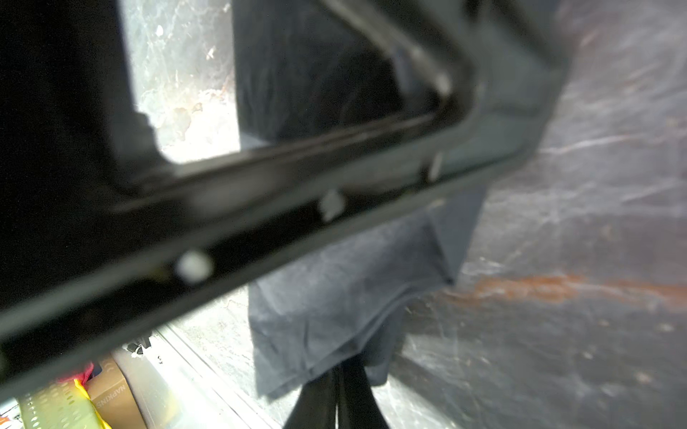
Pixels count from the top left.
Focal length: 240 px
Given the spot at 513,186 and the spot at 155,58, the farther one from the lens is the spot at 155,58.
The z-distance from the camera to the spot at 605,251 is 4.9 centimetres.
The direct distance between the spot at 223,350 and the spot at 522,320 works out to 19.2 centimetres.
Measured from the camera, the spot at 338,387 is 6.9 centimetres away.
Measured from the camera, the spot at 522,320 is 6.1 centimetres away.
